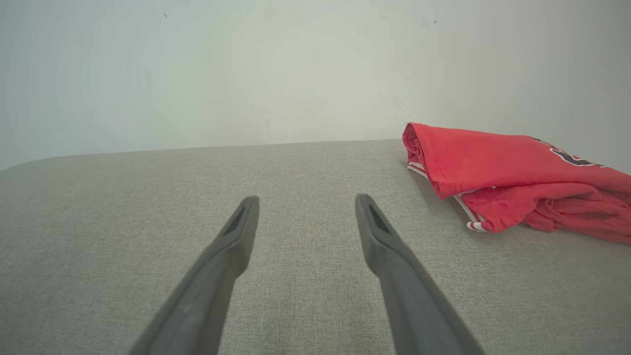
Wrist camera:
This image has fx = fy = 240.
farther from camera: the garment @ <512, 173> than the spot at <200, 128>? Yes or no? No
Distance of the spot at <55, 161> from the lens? 16.3 inches
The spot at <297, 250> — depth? 8.7 inches
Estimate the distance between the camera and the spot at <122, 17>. 19.2 inches
